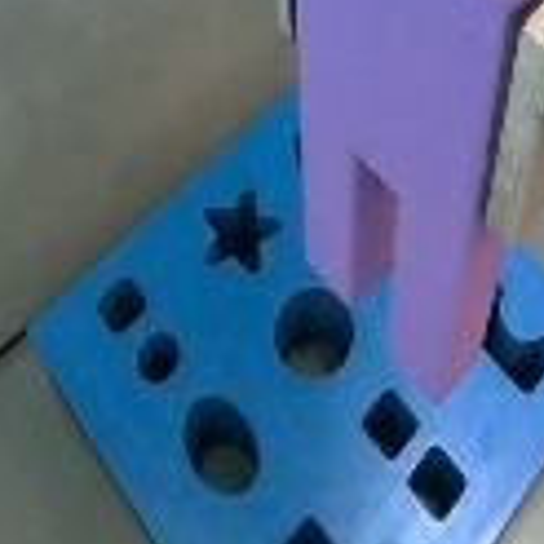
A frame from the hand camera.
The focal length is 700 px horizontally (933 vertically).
**Question:** How far off is the point at <161, 369> from the point at <24, 236>?
Options: 23.0 centimetres | 7.1 centimetres | 10.5 centimetres | 15.6 centimetres
**Answer:** 10.5 centimetres

**Question:** Give the depth of the point at <161, 369> relative to the camera.
Options: 40.1 centimetres | 62.0 centimetres
**Answer:** 40.1 centimetres

**Question:** The point at <68, 263> — depth?
Options: 85.2 centimetres | 44.5 centimetres | 163.3 centimetres | 23.2 centimetres
**Answer:** 44.5 centimetres

**Question:** Looking at this photo, what's the depth of the point at <325, 400>?
Options: 35.8 centimetres | 72.1 centimetres
**Answer:** 35.8 centimetres

**Question:** Tell me the distance from the viewpoint to the point at <24, 236>.
Options: 69.9 centimetres | 43.0 centimetres | 16.3 centimetres | 26.5 centimetres
**Answer:** 43.0 centimetres

**Question:** In this image, which is closer: the point at <311, 462> or the point at <404, 143>?
Options: the point at <404, 143> | the point at <311, 462>
**Answer:** the point at <404, 143>

**Question:** Any idea how far the point at <294, 187> is from the point at <68, 263>?
Options: 26.6 centimetres | 14.4 centimetres | 7.8 centimetres
**Answer:** 14.4 centimetres

